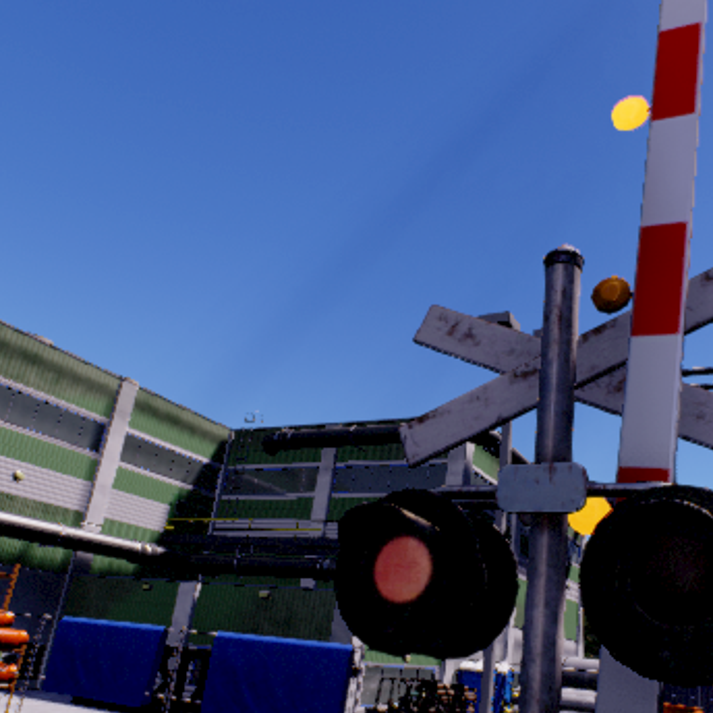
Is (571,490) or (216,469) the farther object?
(216,469)

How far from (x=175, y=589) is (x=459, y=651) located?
2845cm

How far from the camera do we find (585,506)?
112 inches

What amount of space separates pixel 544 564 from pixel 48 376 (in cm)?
3420

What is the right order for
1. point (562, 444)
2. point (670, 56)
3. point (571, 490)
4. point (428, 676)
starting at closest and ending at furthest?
point (571, 490) < point (562, 444) < point (670, 56) < point (428, 676)

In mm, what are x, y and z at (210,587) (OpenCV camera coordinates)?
(-5953, 9797, 27962)

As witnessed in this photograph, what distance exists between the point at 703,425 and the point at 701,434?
4 centimetres

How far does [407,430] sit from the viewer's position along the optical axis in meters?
3.70

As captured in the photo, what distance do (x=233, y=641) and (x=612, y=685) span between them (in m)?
15.1

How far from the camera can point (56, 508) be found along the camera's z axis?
3283cm

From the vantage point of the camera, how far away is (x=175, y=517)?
38.1m

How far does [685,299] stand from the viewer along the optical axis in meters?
3.01

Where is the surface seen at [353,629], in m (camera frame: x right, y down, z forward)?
(-0.01, 1.27, 2.97)

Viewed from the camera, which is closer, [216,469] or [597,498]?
[597,498]

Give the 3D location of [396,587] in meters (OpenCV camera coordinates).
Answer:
(0.19, 1.06, 2.91)

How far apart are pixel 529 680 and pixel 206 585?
1092 inches

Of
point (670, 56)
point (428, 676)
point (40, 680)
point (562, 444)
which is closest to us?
point (562, 444)

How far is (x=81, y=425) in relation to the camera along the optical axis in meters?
34.7

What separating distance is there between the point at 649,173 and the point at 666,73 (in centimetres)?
64

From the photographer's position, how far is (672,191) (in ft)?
10.8

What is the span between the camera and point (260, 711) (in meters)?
14.7

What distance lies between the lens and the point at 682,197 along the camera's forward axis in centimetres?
324

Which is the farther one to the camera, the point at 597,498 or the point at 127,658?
the point at 127,658
